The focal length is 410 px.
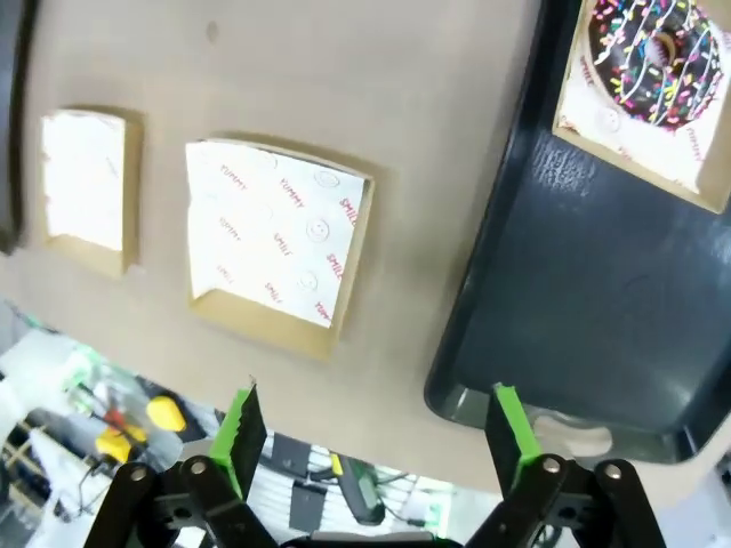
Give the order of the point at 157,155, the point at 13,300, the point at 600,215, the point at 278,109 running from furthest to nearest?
the point at 13,300 → the point at 157,155 → the point at 278,109 → the point at 600,215

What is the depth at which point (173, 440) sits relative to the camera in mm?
679

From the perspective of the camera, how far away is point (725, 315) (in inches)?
9.91

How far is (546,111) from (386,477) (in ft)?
1.775

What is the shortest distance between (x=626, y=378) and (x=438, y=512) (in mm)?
415

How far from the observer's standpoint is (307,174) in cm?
27.8

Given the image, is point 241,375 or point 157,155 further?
point 241,375

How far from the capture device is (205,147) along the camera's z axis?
261 millimetres

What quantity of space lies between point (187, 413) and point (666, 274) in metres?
0.685

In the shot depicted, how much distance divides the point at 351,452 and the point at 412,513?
0.994 ft

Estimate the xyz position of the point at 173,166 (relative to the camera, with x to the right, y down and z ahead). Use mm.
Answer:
(-160, -97, 308)

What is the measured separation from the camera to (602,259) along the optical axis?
0.261 metres

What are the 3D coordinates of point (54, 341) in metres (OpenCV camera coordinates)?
(-0.554, 0.104, 0.583)

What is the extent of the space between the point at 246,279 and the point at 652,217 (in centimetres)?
31.8

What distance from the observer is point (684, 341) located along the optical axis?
270 millimetres

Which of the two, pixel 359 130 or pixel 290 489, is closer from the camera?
pixel 359 130

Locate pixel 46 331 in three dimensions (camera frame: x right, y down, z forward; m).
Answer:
(-0.575, 0.086, 0.583)

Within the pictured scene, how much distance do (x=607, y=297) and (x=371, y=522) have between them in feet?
1.709

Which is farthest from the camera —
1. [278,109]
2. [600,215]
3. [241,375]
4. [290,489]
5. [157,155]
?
[290,489]

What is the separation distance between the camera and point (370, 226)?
0.295 metres

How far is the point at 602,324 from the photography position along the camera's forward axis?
0.281 meters

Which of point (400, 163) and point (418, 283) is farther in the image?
point (418, 283)

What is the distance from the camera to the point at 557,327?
289 mm
